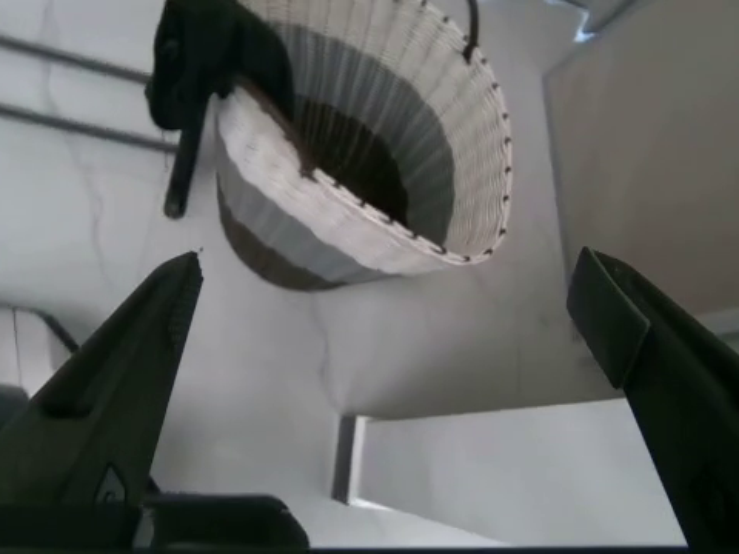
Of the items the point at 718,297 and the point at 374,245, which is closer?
the point at 374,245

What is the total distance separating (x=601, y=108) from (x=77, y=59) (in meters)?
1.178

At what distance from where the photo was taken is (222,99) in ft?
1.890

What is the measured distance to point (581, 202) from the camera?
1.251 metres

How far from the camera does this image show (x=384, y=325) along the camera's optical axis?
1021mm

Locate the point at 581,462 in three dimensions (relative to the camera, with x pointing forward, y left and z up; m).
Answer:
(0.392, -0.164, -0.144)

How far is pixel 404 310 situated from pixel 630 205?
56.2 centimetres

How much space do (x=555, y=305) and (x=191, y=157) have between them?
879 millimetres

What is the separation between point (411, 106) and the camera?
83.5 centimetres

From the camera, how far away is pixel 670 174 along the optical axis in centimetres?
105.5

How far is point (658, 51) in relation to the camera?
113.4 cm

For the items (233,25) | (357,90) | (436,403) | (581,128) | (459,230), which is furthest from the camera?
(581,128)

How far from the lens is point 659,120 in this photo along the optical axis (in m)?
1.099

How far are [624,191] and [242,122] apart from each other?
0.921 metres

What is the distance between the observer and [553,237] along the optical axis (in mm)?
1274

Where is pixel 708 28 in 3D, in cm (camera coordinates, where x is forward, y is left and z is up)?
(103.8, -69.6, 51.1)

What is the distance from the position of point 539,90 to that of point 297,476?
1200 mm

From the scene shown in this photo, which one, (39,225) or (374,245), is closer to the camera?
(374,245)

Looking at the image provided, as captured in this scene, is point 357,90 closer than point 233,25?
No

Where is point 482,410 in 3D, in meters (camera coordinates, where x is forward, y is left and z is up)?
(1.057, -0.236, -0.280)

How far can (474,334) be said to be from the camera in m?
1.097

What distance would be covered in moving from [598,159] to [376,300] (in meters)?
0.666

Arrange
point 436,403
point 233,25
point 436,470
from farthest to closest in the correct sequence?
point 436,403 → point 436,470 → point 233,25
